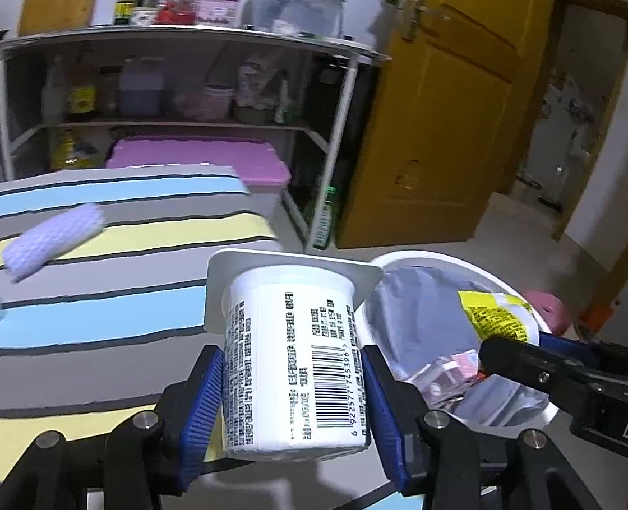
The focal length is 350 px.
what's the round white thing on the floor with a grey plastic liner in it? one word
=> Bin
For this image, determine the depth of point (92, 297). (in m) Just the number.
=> 0.22
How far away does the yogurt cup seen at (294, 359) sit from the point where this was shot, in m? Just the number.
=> 0.09
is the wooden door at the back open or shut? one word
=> Open
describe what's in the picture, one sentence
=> A black and blue gripper holds a white cup with a printed label and barcode over a striped surface, with a lined trash bin, a shelf unit and a wooden door behind it.
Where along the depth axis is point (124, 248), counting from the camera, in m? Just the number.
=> 0.27
